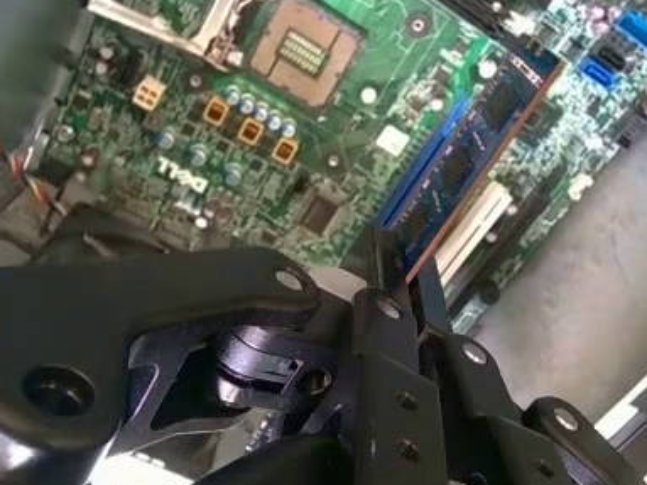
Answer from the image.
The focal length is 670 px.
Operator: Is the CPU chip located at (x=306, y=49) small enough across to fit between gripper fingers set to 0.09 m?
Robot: Yes
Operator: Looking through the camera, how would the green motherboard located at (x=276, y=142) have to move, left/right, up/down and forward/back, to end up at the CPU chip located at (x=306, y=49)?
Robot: 0.017 m right, 0.037 m up, 0.024 m back
